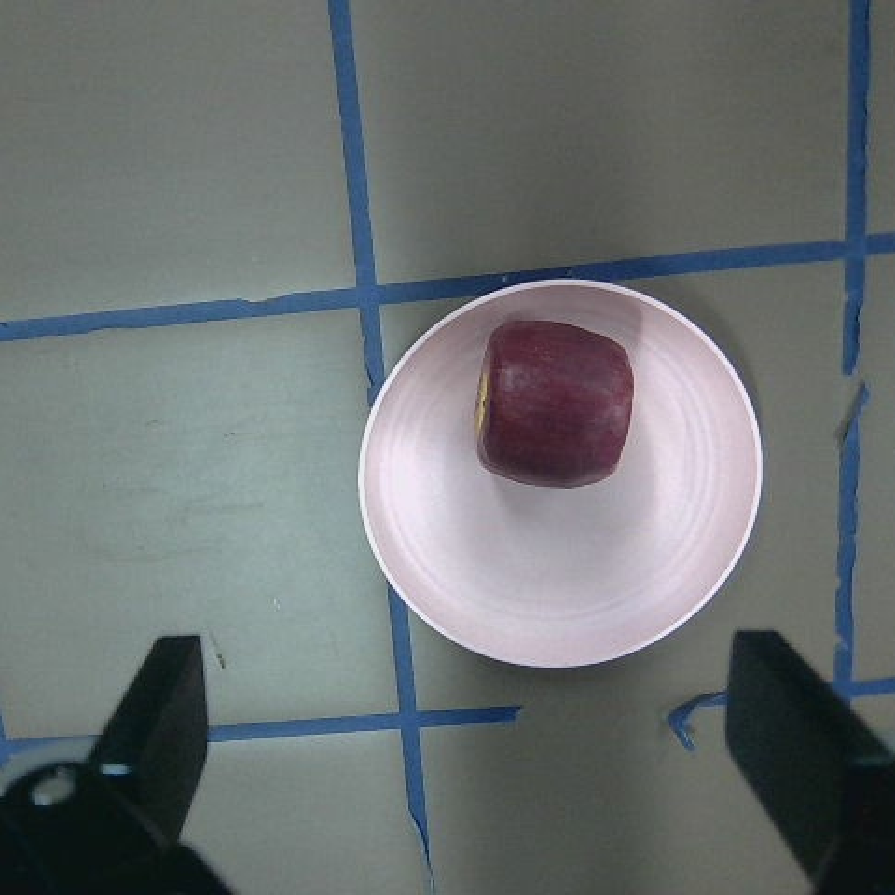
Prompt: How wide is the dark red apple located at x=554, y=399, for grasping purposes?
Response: About 6.5 centimetres

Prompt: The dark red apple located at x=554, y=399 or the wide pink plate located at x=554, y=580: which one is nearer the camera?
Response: The dark red apple

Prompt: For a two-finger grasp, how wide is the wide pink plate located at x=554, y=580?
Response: About 19.8 centimetres

